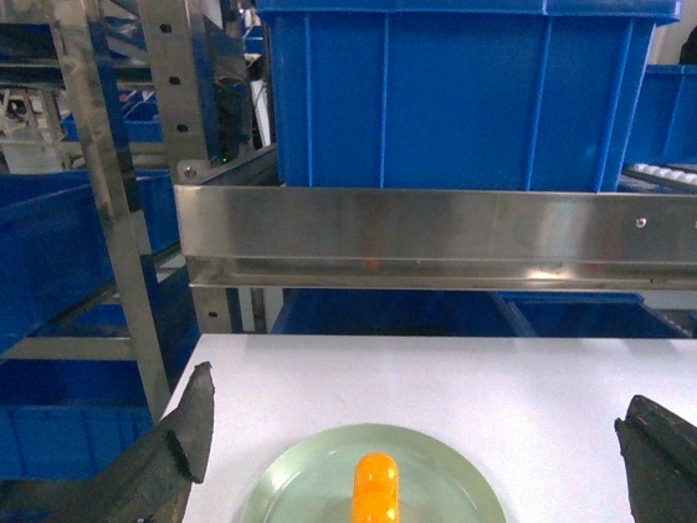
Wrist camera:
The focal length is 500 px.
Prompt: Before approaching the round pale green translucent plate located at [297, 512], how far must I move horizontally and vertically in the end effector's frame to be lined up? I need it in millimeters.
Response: Left: 60 millimeters, then down: 246 millimeters

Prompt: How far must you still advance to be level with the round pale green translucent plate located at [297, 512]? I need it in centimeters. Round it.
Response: About 17 centimeters

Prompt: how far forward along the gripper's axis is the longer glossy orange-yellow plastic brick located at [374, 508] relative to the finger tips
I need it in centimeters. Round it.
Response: About 13 centimeters

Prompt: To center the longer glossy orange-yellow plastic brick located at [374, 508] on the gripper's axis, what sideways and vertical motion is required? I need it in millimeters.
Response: Left: 4 millimeters, then down: 195 millimeters

